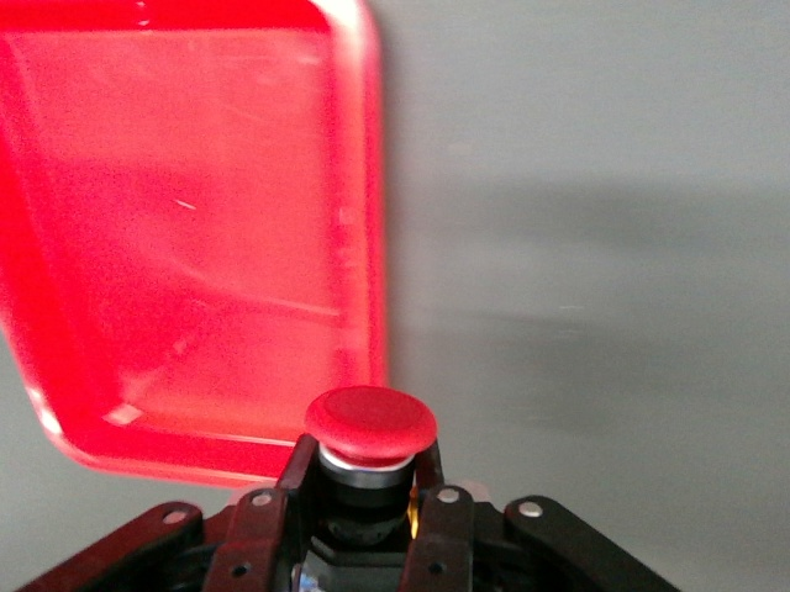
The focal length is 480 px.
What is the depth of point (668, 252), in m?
0.268
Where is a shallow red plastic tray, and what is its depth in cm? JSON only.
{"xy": [190, 218], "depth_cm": 30.3}
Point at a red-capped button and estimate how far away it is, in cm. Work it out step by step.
Location: (372, 426)
Edges: (306, 426), (436, 426)
Apparent size = 436 − 306 = 130 px
True size ≈ 3.7 cm
Depth = focal length × true size ÷ apparent size = 480 × 3.7 ÷ 130 = 13.7 cm
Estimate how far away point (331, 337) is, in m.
0.323
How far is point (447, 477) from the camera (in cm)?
36.5
